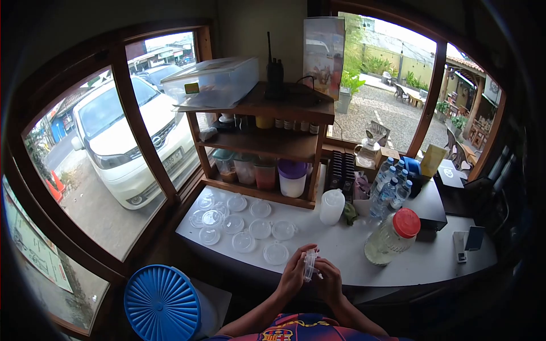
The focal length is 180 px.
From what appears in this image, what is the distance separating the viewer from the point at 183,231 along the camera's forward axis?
67.9 centimetres

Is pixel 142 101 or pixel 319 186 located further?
pixel 142 101

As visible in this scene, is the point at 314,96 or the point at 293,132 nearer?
the point at 314,96

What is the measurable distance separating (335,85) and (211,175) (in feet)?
2.450

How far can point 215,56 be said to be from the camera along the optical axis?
771 millimetres

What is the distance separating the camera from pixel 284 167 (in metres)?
0.709

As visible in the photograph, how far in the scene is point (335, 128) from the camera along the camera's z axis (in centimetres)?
361.6

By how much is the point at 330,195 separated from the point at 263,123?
1.400 feet

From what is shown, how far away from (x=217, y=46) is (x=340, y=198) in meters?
0.984

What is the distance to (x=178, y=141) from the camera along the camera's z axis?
7.120 feet

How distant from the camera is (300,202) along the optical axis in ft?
2.531

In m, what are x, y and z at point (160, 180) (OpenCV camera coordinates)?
(-0.485, 0.065, 0.655)

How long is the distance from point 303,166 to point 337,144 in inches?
14.44

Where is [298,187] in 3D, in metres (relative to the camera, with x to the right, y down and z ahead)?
(0.122, 0.099, 0.777)

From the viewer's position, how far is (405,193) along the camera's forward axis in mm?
600

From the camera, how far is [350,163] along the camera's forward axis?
2.789ft

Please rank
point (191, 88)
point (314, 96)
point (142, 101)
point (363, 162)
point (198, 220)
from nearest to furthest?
1. point (191, 88)
2. point (314, 96)
3. point (198, 220)
4. point (363, 162)
5. point (142, 101)

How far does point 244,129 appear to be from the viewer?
781 millimetres

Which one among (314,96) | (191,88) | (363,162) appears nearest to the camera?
(191,88)

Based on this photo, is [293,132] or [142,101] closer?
[293,132]

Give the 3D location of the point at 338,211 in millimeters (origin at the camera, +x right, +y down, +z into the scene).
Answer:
(267, 180, 644)

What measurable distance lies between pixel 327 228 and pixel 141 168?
6.819ft

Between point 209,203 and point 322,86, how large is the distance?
2.362ft
